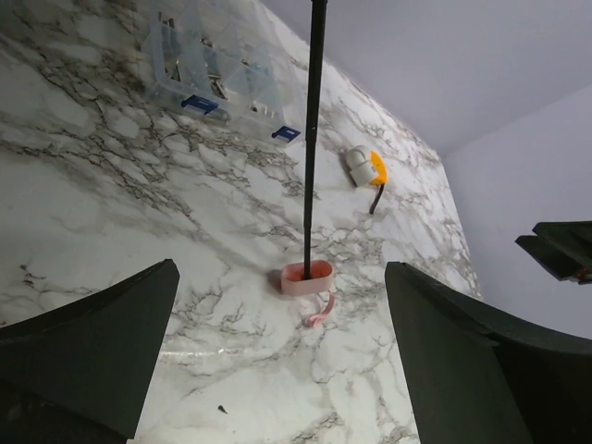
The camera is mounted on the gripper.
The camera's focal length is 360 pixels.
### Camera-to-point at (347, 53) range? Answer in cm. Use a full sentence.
The camera sees the point at (347, 53) at a depth of 69.6cm.

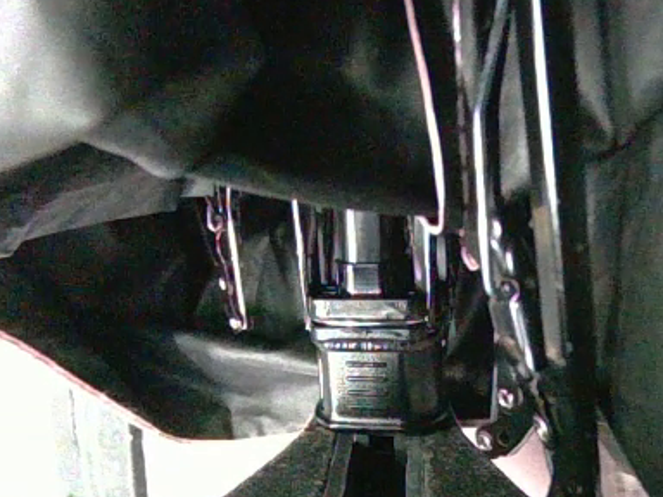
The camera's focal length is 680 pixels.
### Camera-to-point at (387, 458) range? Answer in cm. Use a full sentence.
The camera sees the point at (387, 458) at a depth of 9.9cm.

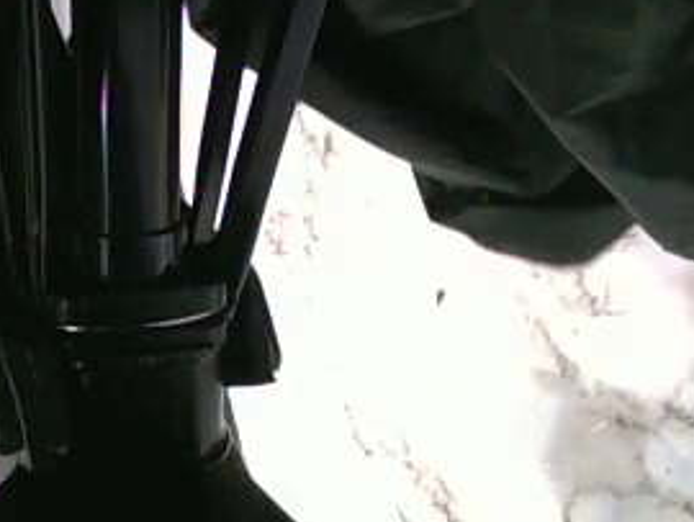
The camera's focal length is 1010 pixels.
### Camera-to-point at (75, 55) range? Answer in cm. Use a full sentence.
The camera sees the point at (75, 55) at a depth of 9.1cm.

